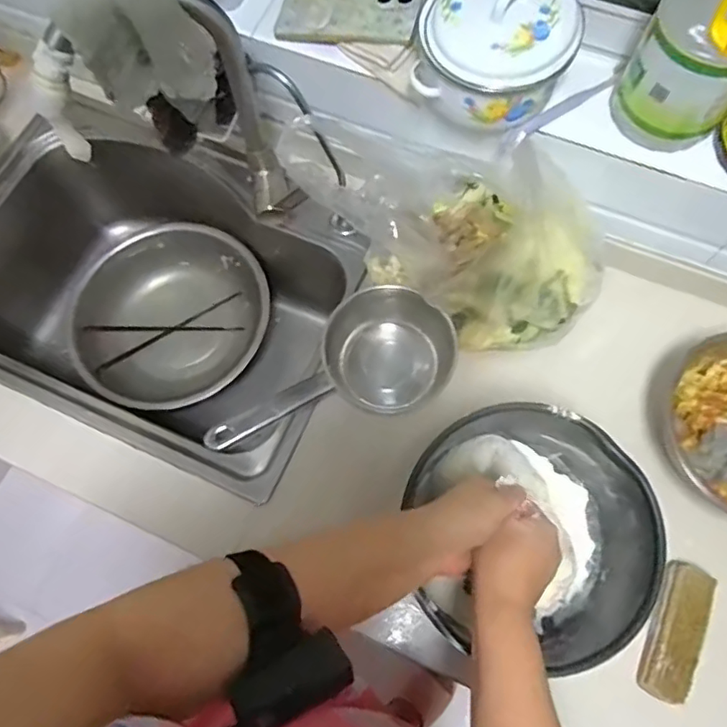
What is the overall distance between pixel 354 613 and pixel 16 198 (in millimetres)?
807

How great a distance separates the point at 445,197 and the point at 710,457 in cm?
42.6

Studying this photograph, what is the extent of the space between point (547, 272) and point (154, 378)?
63.3 centimetres

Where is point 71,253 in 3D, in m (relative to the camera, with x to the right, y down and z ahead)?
(-0.489, -0.183, 0.940)

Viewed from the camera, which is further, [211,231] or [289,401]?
[211,231]

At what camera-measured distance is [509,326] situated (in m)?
0.701

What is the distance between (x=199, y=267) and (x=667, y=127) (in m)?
0.699

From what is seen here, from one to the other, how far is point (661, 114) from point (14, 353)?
949 millimetres

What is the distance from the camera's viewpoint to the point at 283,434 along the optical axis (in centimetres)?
69.0

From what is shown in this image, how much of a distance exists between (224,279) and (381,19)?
470 millimetres

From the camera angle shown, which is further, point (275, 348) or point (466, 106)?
point (275, 348)

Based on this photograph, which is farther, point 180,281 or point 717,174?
point 180,281

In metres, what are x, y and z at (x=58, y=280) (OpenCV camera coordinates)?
(-0.513, -0.140, 0.945)

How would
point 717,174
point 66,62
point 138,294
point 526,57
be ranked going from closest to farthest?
point 66,62
point 526,57
point 717,174
point 138,294

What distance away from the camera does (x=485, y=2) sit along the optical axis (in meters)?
0.557

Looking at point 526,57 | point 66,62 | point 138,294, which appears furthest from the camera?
point 138,294

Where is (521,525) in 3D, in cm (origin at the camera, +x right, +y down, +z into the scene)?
(13.3, 13.6, 47.2)

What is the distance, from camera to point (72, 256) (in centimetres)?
94.3

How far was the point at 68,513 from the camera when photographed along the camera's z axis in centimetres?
189.2

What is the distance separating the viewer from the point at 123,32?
481 millimetres

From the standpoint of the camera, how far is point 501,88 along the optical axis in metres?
0.554

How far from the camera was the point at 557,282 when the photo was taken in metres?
0.650

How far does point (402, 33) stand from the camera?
625 mm
